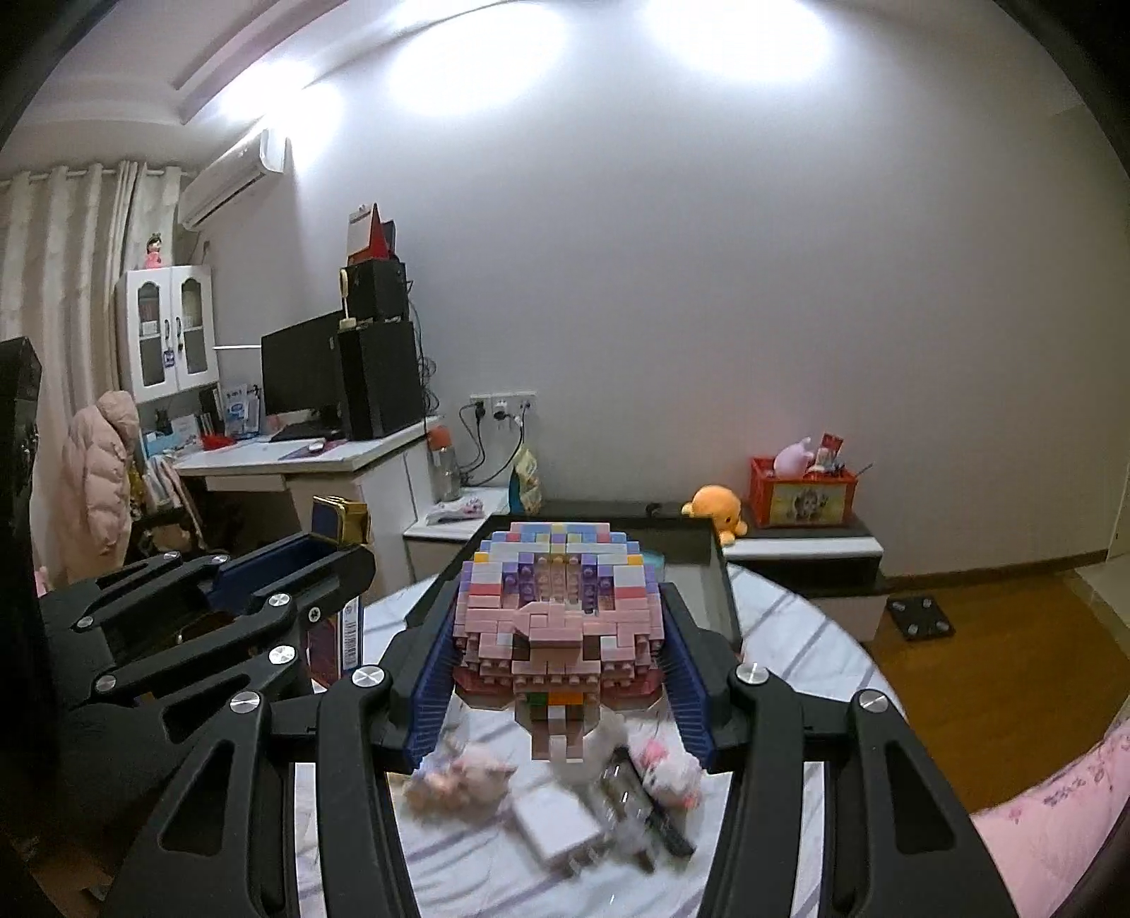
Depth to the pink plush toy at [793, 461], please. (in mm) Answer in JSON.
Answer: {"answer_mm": 1184}
